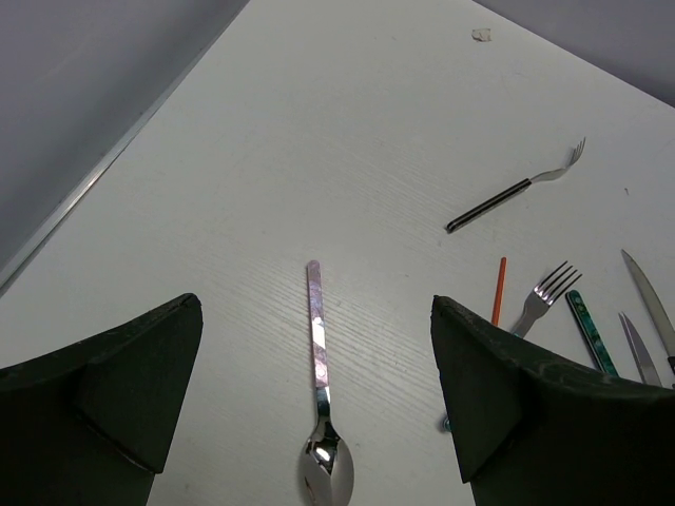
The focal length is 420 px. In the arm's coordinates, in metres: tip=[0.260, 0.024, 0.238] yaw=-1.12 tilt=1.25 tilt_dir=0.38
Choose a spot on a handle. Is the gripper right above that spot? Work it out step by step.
Handle: pixel (523, 185)
Where the gripper would land: (272, 367)
Gap right in the image ~ 0.262 m
Gap up in the image ~ 0.197 m
Image right, in the arm's axes = (cos(yaw), sin(yaw)) = (cos(-1.12), sin(-1.12)) = (0.436, -0.900)
Image up, in the arm's axes = (-sin(yaw), cos(yaw)) = (0.900, 0.436)
Move = gap right * image right + gap up * image up = 0.262 * (0.436, -0.900) + 0.197 * (0.900, 0.436) = (0.292, -0.150) m
New position = tip + move = (0.260, 0.024) + (0.292, -0.150) = (0.552, -0.126) m
Length of the move = sqrt(0.292**2 + (-0.150)**2) = 0.328 m
Lined up (within 0.02 m)? 0.328 >= 0.02, so no
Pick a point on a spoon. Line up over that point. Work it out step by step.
Spoon: pixel (327, 464)
Where the gripper would land: (272, 367)
Gap right in the image ~ 0.044 m
Gap up in the image ~ -0.075 m
Image right, in the arm's axes = (cos(yaw), sin(yaw)) = (cos(-1.12), sin(-1.12)) = (0.436, -0.900)
Image up, in the arm's axes = (-sin(yaw), cos(yaw)) = (0.900, 0.436)
Move = gap right * image right + gap up * image up = 0.044 * (0.436, -0.900) + (-0.075) * (0.900, 0.436) = (-0.048, -0.072) m
New position = tip + move = (0.260, 0.024) + (-0.048, -0.072) = (0.212, -0.048) m
Length of the move = sqrt((-0.048)**2 + (-0.072)**2) = 0.087 m
Lined up before the move (within 0.02 m)? 0.087 >= 0.02, so no
